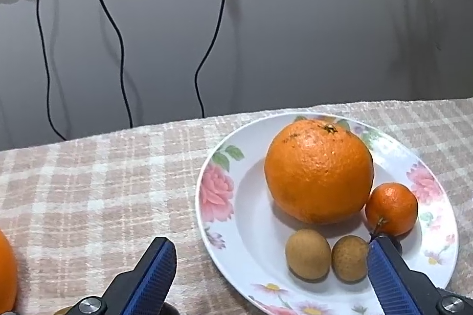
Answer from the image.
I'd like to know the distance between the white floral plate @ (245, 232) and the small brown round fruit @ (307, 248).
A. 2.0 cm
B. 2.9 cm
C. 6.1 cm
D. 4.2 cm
D
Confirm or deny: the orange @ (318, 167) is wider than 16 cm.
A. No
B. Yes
A
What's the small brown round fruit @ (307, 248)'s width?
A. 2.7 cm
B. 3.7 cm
A
